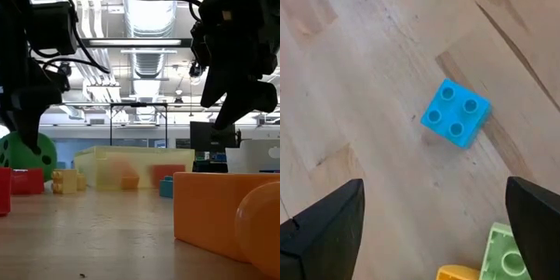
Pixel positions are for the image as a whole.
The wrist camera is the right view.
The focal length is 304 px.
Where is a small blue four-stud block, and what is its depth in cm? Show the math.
Position in the image: (455, 115)
Edge pixels: (433, 99), (480, 127)
Apparent size = √((480 - 433)² + (127 - 99)²) = 55 px
Actual size ≈ 3.4 cm
Distance = focal length · actual size / apparent size = 304 · 3.4 / 55 = 18.8 cm
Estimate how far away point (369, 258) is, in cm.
21.8
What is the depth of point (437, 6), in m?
0.214
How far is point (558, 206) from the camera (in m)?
0.080
